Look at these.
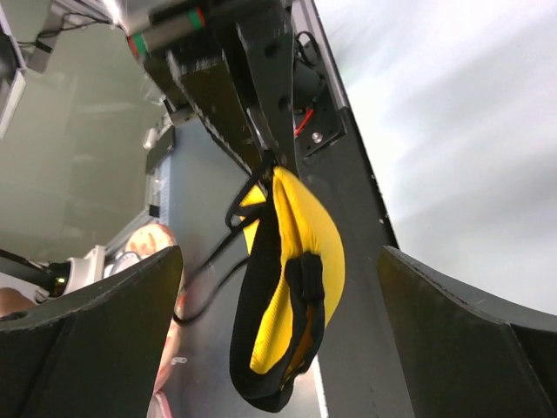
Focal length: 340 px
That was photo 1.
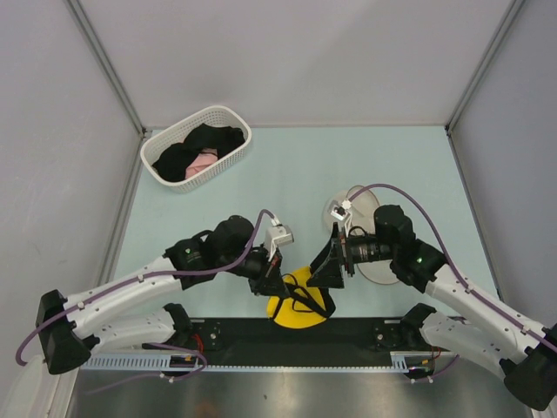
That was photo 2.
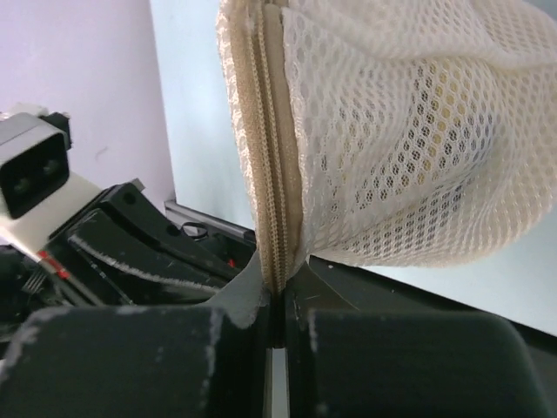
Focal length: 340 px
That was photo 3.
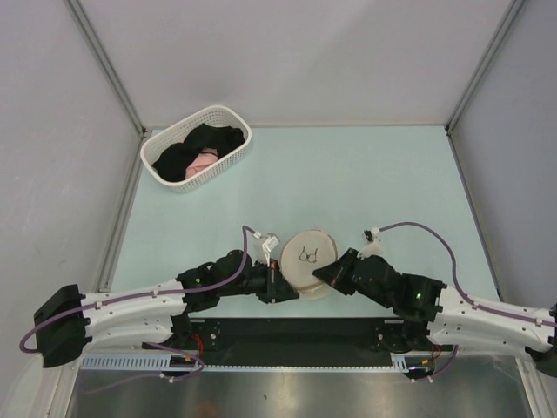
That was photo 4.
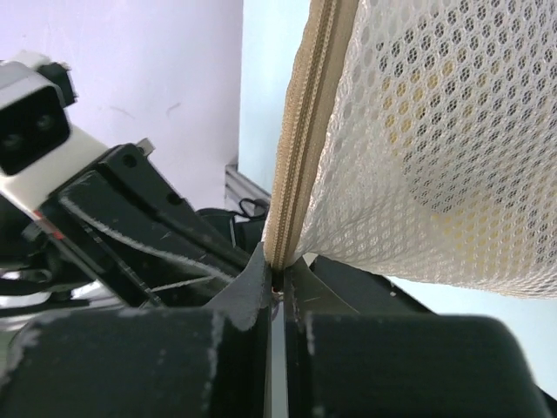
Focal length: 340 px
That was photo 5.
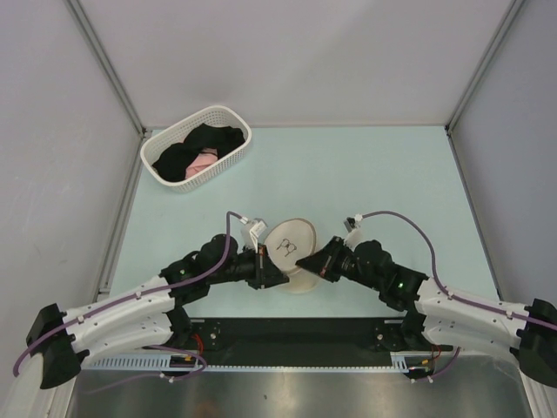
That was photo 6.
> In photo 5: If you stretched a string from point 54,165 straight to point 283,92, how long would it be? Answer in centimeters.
35.2
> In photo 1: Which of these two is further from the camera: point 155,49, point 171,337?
point 171,337
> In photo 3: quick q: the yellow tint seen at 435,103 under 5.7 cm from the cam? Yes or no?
No.
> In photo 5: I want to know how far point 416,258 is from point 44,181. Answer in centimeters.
19.5
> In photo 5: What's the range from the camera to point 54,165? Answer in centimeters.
18.9
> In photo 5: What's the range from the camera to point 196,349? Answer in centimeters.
3.2
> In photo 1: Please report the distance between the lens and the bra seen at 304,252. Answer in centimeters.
14.6
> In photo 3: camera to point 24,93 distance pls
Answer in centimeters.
59.0
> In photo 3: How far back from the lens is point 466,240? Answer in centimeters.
13.6
